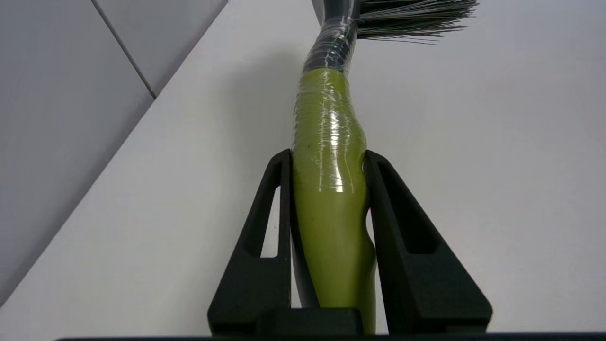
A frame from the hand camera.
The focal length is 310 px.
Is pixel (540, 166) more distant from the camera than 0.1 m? Yes
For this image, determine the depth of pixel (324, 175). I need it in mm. 104 mm
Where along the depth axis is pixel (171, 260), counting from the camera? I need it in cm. 22.2 cm
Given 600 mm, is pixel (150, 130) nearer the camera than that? Yes
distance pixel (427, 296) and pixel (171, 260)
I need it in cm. 20.5 cm
